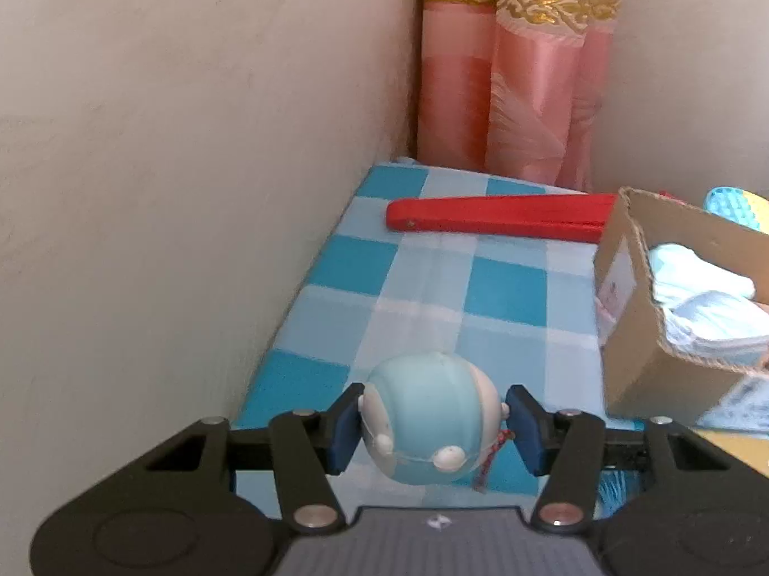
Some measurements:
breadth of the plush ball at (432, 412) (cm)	4
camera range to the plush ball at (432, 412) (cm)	11
